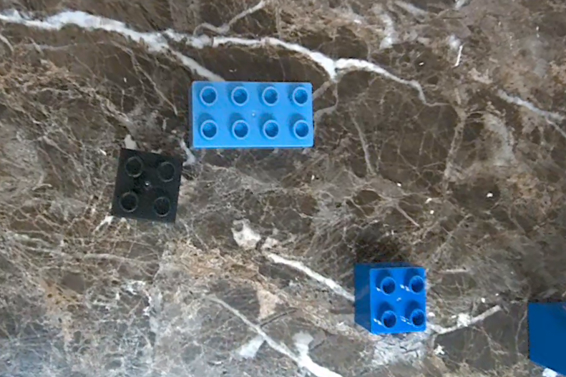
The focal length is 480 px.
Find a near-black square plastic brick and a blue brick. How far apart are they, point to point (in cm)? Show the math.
Near-black square plastic brick: pixel (147, 172), depth ≈ 23.7 cm
Blue brick: pixel (242, 113), depth ≈ 24.6 cm
Gap across the image ≈ 5.5 cm
Depth gap = 24.6 − 23.7 = 0.9 cm
Straight-line distance = √(gap across the image² + depth gap²) = √(5.5² + 0.9²) = 5.6 cm
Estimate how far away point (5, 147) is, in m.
0.246
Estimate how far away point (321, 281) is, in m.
0.268
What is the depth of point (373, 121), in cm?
27.9
